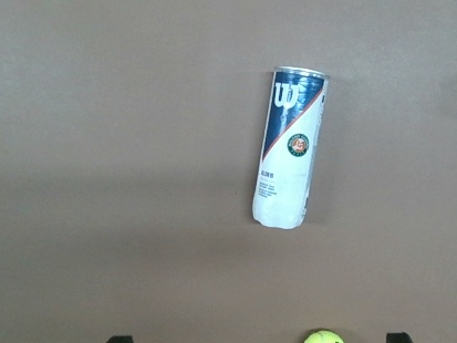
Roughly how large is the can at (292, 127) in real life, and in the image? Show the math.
Actual span ≈ 20.9 cm
Endpoints: (276, 227), (302, 69)
Apparent span = √((302 - 276)² + (227 - 69)²) = 160 px
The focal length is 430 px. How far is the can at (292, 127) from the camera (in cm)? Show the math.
Depth = focal length × actual span / apparent span = 430 × 20.9 / 160 = 56.2 cm
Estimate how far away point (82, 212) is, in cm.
64.1
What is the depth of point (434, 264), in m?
0.647
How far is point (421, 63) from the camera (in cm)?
59.7
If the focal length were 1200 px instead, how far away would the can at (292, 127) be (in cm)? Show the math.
Depth = focal length × actual span / apparent span = 1200 × 20.9 / 160 = 156.8 cm
